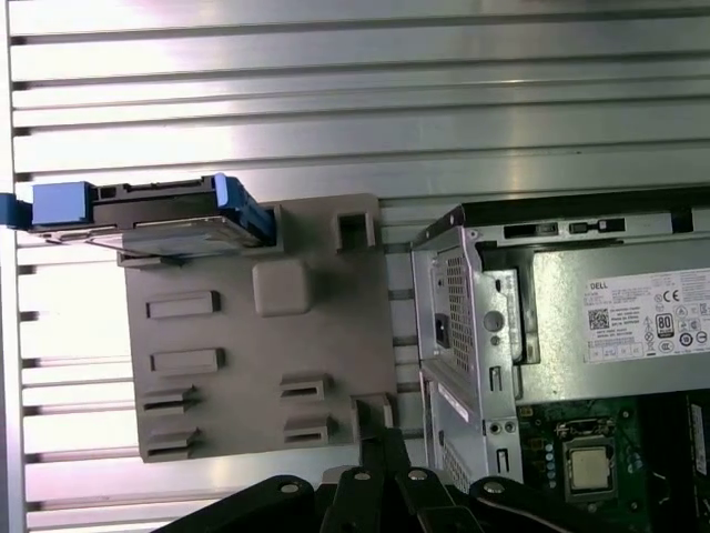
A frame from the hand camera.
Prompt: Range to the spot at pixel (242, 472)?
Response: ~14.5 in

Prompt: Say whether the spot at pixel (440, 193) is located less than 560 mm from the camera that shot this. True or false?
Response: true

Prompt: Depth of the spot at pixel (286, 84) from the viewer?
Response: ~15.0 in

